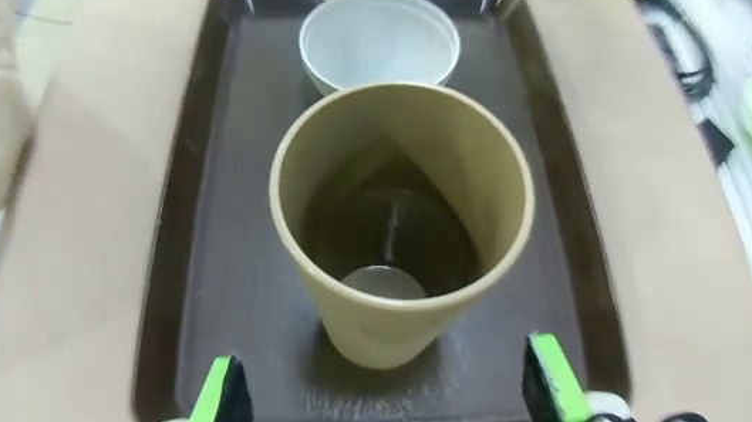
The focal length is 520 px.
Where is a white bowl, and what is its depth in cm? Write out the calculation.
Pixel: (364, 37)
Opposite edges: (301, 46), (456, 33)
Span in pixels = √((456 − 301)² + (46 − 33)²) = 156 px
Actual span ≈ 11.3 cm
Depth = focal length × actual span ÷ span in pixels = 520 × 11.3 ÷ 156 = 37.7 cm
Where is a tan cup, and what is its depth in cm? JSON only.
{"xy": [351, 134], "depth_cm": 20.7}
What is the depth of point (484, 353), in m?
0.293
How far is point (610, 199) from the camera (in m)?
0.357
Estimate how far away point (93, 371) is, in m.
0.281
